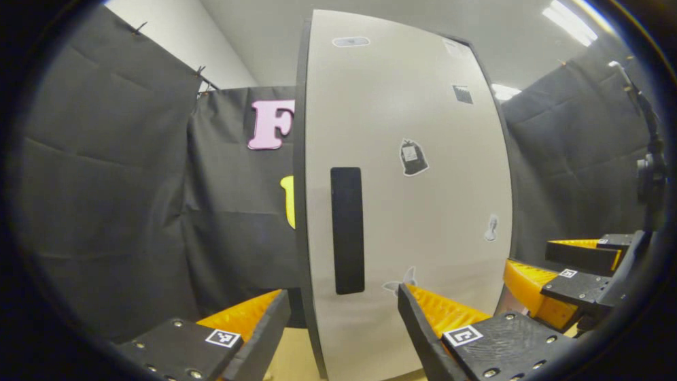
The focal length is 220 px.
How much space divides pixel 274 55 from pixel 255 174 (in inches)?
77.56

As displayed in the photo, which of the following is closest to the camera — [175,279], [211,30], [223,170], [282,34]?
[175,279]

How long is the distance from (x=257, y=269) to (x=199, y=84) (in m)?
1.229

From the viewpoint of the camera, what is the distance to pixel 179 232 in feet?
2.498

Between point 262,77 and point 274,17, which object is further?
point 262,77

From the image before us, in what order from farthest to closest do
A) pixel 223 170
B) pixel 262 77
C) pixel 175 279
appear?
pixel 262 77, pixel 223 170, pixel 175 279

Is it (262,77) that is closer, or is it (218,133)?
(218,133)

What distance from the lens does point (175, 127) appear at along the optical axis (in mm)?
818

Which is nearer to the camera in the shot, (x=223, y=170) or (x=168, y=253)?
(x=168, y=253)

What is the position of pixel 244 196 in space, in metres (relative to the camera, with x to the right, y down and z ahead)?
(-0.415, 0.037, 0.897)

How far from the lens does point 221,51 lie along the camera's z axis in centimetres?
145.4

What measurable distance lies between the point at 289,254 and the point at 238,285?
282 mm

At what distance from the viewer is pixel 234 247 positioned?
2.692ft

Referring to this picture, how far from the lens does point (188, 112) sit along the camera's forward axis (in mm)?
908

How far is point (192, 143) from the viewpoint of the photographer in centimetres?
89.4

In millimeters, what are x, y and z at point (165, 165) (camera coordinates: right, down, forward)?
(-782, -110, 749)

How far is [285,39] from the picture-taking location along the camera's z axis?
1.684m

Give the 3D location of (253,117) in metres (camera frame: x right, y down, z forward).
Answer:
(-0.454, -0.434, 1.028)

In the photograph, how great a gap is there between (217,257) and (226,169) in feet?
1.508

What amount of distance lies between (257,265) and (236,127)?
771 mm

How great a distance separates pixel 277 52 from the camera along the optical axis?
1893 millimetres

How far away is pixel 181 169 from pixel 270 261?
641 mm

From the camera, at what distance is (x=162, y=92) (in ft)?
2.293
